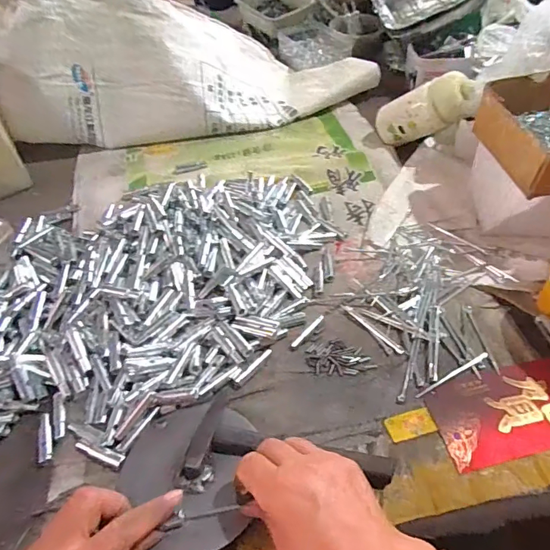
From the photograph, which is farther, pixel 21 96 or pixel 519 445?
pixel 21 96

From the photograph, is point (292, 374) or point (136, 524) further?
point (292, 374)

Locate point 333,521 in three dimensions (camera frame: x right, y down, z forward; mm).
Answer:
(39, 163, 293)

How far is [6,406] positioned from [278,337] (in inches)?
10.79

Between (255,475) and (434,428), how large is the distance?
0.598 ft

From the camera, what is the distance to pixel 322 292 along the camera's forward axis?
53.7 centimetres

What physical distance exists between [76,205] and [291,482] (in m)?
0.54

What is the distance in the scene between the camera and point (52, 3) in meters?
0.65

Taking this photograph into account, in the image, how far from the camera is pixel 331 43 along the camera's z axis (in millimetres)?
1001

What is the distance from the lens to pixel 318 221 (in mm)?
618

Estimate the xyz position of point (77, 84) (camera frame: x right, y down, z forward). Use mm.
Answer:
(-298, -288, 710)

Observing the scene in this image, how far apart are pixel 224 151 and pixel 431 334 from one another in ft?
1.51

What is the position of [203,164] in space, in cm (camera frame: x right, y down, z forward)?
(-11.0, -17.4, 72.5)

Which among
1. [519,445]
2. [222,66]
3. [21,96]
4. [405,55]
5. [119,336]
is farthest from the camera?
[405,55]

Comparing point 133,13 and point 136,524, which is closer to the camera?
point 136,524

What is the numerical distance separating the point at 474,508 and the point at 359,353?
6.88 inches

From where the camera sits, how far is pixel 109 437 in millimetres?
425

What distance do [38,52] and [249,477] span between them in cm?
64.9

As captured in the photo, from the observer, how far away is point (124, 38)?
0.70 metres

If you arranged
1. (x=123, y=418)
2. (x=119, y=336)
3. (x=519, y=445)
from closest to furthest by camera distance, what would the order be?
(x=519, y=445), (x=123, y=418), (x=119, y=336)

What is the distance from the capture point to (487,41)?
2.182ft

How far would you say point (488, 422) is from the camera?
0.41 meters

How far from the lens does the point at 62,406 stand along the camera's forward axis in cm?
45.7
